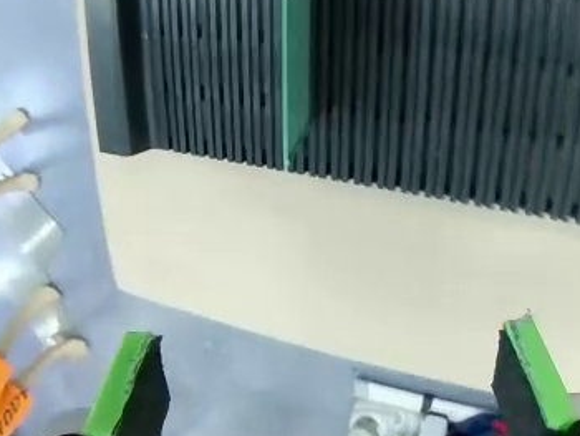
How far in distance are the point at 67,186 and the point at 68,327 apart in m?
0.648

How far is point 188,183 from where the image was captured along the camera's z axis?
46.8 cm

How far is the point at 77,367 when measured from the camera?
235.9cm

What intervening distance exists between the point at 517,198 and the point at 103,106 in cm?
29.2

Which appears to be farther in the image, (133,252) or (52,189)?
(52,189)

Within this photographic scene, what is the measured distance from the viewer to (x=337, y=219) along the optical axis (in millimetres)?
419

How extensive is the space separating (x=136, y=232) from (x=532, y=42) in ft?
1.192

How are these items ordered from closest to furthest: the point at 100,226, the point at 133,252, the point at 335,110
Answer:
the point at 335,110, the point at 133,252, the point at 100,226

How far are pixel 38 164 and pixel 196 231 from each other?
1.667 metres

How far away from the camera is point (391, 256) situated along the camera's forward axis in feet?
1.357

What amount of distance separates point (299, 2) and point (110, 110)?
175 millimetres

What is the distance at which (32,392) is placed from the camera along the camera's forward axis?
2570mm

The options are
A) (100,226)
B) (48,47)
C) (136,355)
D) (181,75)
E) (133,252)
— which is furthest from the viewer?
(100,226)

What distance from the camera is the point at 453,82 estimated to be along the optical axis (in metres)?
0.330

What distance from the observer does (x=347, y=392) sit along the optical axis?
1.735 m

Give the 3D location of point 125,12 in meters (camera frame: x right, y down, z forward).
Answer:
(-0.116, -0.140, 0.388)

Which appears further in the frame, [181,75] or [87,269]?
[87,269]

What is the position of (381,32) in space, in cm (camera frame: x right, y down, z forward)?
(5.4, -10.9, 33.9)

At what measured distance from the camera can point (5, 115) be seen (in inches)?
75.35

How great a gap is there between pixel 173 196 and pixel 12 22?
1.599 meters

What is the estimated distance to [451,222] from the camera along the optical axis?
380 mm

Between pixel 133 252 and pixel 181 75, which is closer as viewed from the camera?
pixel 181 75

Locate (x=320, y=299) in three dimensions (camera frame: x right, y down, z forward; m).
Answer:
(0.023, 0.063, 0.462)
